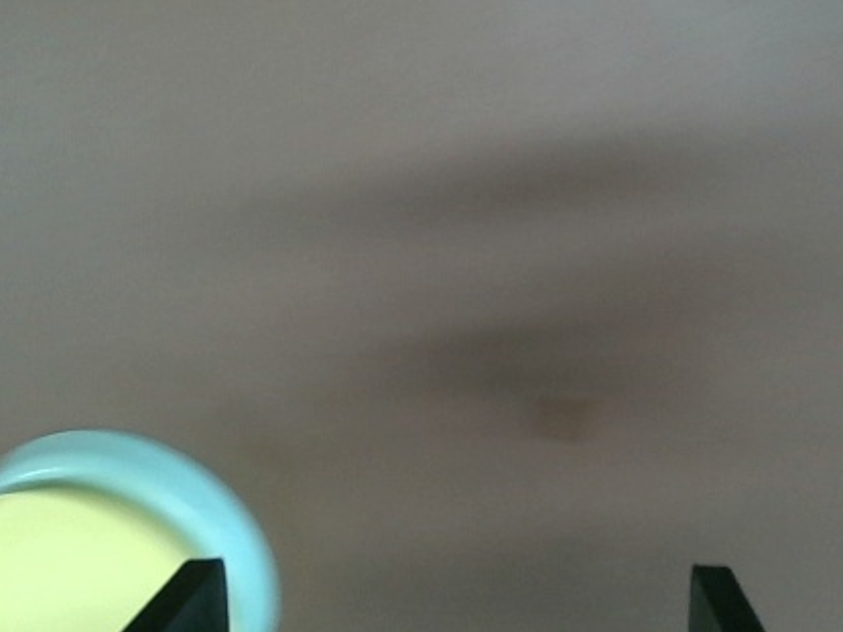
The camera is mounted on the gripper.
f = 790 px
### To line the hand up with the yellow plate @ 13,596, how far left or right, and how far up or down? (in m) Digits only. Positive means right and down.
-0.249, 0.125

### how far in front of the tool tip is the yellow plate @ 13,596, along the approach
(in m) Digits only.
0.230

